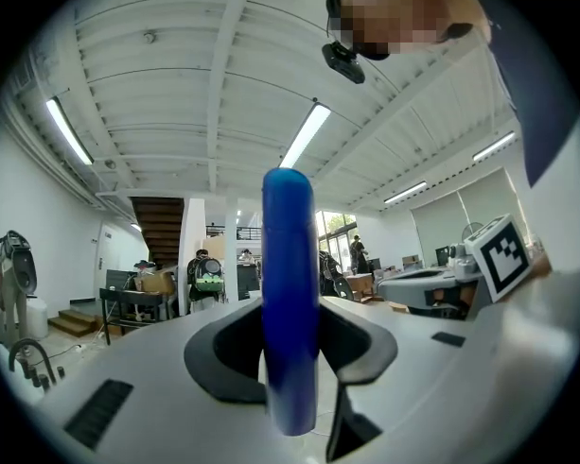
The camera depth at the surface at x=276, y=111 is 4.3 feet.
Seen from the camera, the surface at x=192, y=190 lies at a depth of 7.3 feet.
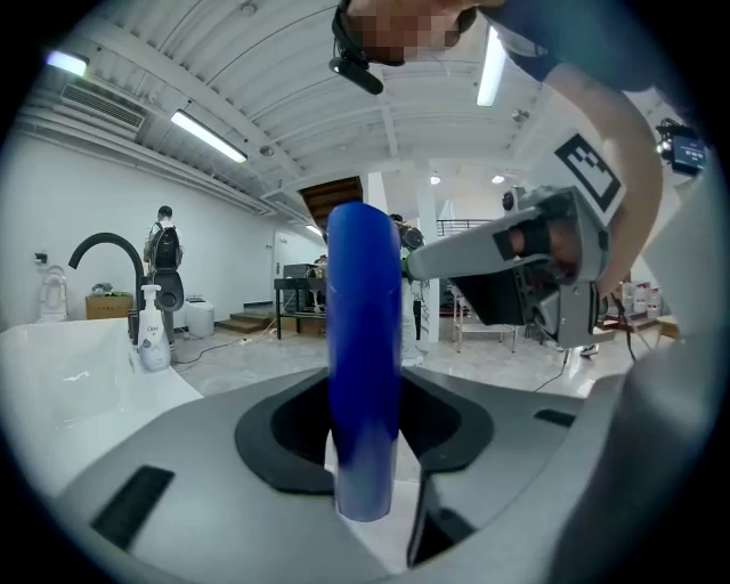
The camera depth at the surface at x=289, y=172 is 7.7 feet.
Seen from the camera, the surface at x=243, y=382 lies at a depth of 3.6 feet.
